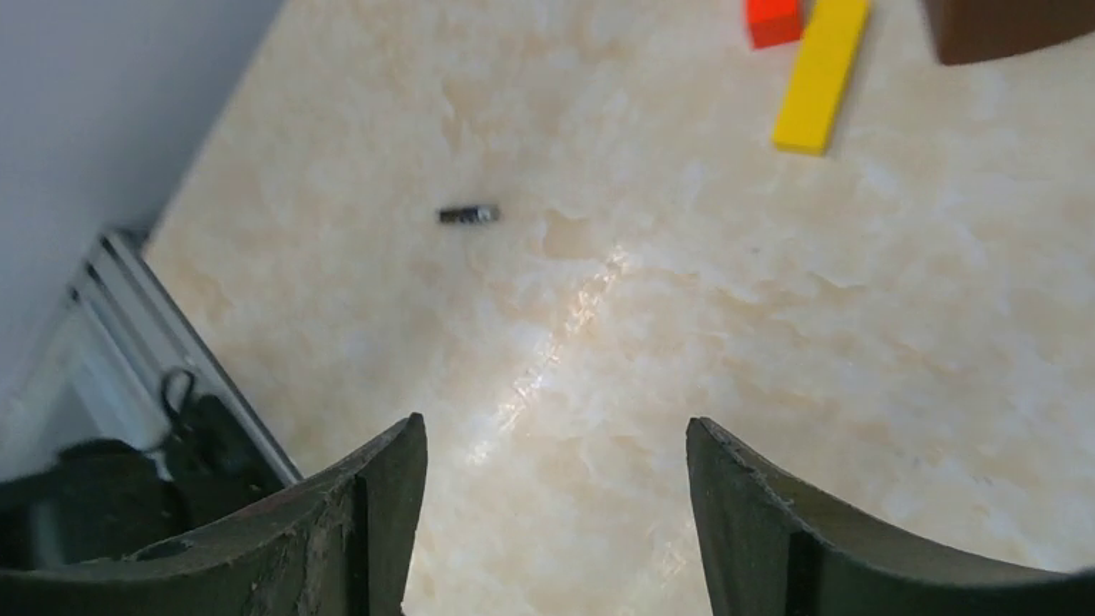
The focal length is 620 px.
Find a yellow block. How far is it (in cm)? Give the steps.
Location: (830, 43)
Edges: (794, 65), (846, 82)
Size in pixels = sqrt((846 - 794)^2 + (82 - 65)^2) = 55 px
True size: about 2.6 cm
Depth = focal length * true size / size in pixels = 620 * 2.6 / 55 = 29.3 cm
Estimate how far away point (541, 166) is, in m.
0.369
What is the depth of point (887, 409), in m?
0.280
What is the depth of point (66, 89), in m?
0.462
